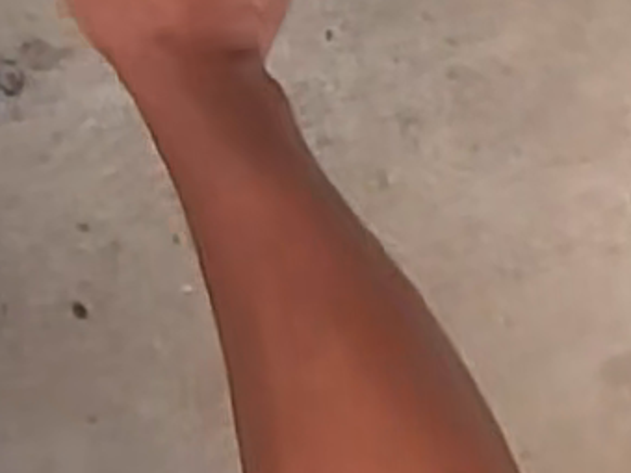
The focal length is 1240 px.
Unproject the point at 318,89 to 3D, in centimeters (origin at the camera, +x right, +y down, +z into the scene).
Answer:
(0.1, -7.0, 59.4)

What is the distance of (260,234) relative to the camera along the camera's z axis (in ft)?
1.185

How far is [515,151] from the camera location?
605 mm

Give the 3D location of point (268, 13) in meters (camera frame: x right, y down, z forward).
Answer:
(-0.017, -0.080, 0.441)

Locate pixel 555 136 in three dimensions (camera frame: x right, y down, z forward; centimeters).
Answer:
(11.4, -4.8, 60.8)

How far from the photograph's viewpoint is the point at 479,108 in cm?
60.4

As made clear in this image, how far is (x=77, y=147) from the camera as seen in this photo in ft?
1.894

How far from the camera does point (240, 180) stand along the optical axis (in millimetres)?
374

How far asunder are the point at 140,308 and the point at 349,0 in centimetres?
17.7

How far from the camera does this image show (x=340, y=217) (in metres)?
0.376

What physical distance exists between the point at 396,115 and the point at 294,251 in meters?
0.255

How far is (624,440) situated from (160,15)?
32.5 cm

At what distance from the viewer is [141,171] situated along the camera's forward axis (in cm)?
57.8

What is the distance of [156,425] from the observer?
1.902ft

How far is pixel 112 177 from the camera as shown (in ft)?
1.896

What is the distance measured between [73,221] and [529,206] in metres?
0.217
